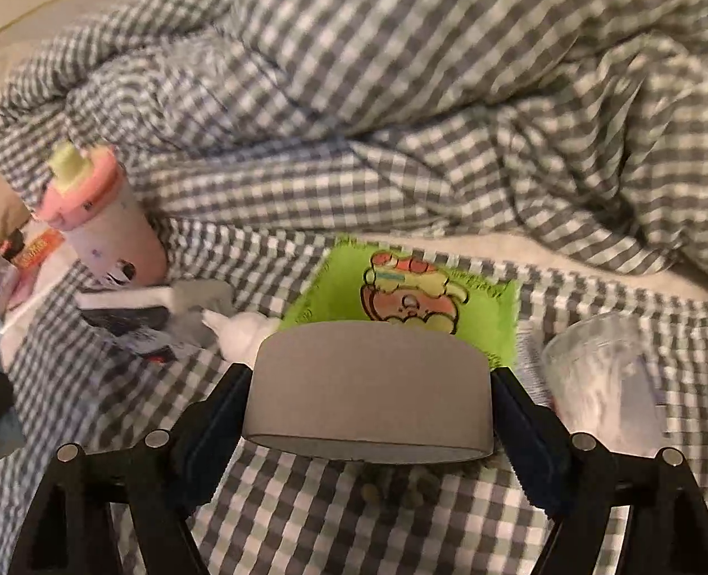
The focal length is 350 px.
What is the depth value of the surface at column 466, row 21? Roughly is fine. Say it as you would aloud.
Six inches

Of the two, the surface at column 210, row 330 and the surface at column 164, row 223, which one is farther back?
The surface at column 164, row 223

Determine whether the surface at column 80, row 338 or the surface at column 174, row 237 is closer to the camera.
The surface at column 80, row 338

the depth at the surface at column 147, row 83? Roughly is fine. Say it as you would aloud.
Ten inches

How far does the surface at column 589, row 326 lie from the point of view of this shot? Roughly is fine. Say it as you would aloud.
Six inches

